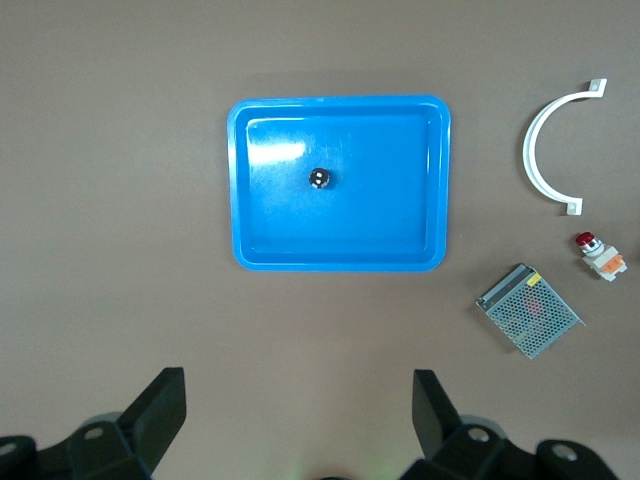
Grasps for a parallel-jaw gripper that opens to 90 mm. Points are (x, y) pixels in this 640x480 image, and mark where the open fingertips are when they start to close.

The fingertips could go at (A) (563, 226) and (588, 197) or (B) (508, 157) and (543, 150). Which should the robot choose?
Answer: B

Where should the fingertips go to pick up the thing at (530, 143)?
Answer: [[514, 146], [536, 147]]

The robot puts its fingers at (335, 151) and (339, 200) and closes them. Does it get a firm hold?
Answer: No

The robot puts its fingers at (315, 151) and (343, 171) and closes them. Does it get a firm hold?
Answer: No

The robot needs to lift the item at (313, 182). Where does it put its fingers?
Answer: [[316, 161], [323, 193]]

